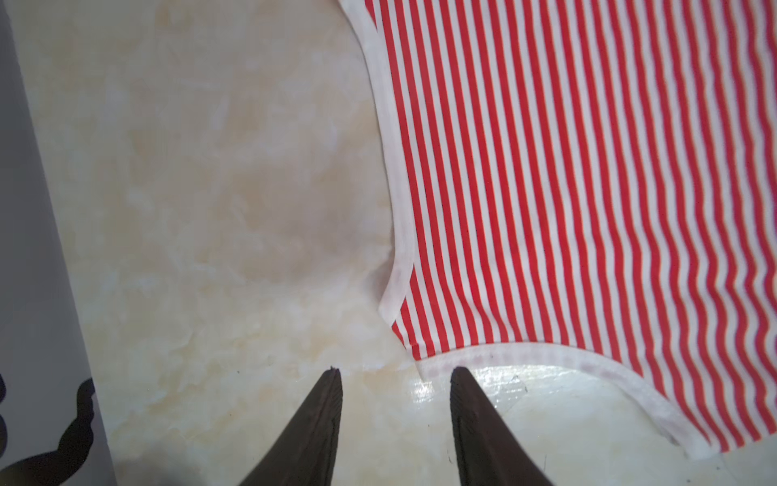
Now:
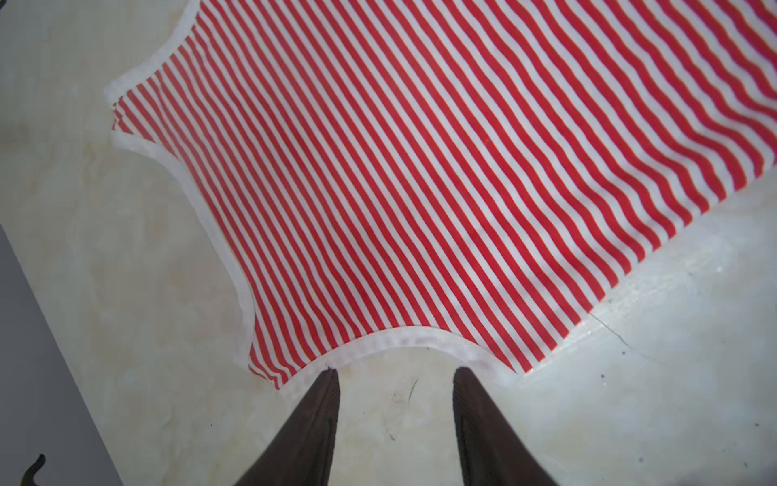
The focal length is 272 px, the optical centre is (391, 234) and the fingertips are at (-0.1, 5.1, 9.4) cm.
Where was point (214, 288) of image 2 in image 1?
[296, 225]
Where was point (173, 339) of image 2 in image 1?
[220, 261]
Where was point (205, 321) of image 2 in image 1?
[271, 258]
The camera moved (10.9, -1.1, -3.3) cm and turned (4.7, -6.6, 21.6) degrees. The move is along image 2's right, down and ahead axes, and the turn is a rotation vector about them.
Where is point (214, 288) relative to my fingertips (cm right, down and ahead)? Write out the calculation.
In image 1: (296, 225)
Lens distortion: small
Without the rotation = (296, 225) rotated by (-4.7, 6.6, -21.6) degrees = (336, 276)
Shift in x = 336 - 214 = 122 px
Pixels from centre = 336 - 391 = -55 px
Depth = (focal length * move right - pixels from centre * move ahead) / shift = (272 * 10.9 - (-55) * (-3.3)) / 122 = (2964.8 - 181.5) / 122 = 2783.3 / 122 = 22.8 cm
Right of the camera ≈ -14.9 cm
Down from the camera ≈ 4.3 cm
From the fingertips = (right, down, depth) - fingertips = (-14.9, 4.3, 22.8) - (-0.1, 5.1, 9.4) = (-14.8, -0.8, 13.4) cm
If I closed now, would that point be between the fingertips? no
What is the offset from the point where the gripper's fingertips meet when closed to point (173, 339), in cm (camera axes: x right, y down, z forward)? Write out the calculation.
In image 1: (220, 261)
Lens distortion: small
Without the rotation = (220, 261) rotated by (-4.7, 6.6, -21.6) degrees = (282, 334)
Shift in x = 282 - 173 = 109 px
Pixels from centre = 282 - 391 = -109 px
Depth = (focal length * move right - pixels from centre * move ahead) / shift = (272 * 10.9 - (-109) * (-3.3)) / 109 = (2964.8 - 359.7) / 109 = 2605.1 / 109 = 23.9 cm
Right of the camera ≈ -19.2 cm
Down from the camera ≈ 8.7 cm
From the fingertips = (right, down, depth) - fingertips = (-19.2, 8.7, 23.9) - (-0.1, 5.1, 9.4) = (-19.1, 3.6, 14.5) cm
If I closed now, would that point be between the fingertips? no
